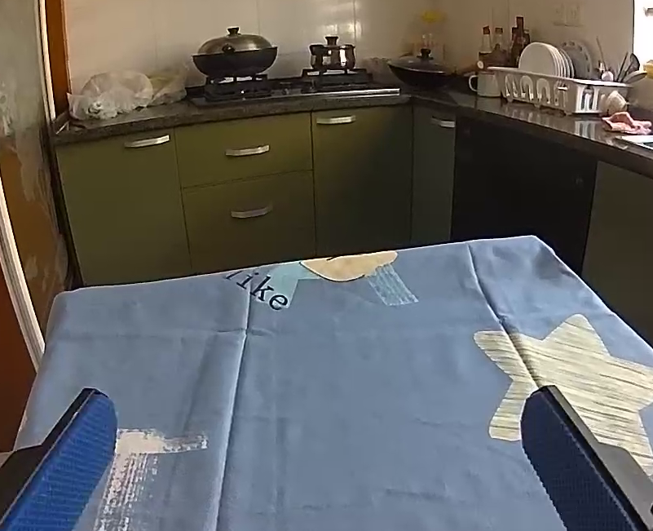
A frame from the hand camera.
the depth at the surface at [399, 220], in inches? 76.0 in
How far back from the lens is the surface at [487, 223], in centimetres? 149.0 cm
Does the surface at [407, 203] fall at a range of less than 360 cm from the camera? Yes
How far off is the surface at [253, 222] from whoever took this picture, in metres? 1.731 m
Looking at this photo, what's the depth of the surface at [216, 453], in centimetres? 35.3 cm
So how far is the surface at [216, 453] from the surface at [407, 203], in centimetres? 165.2 cm
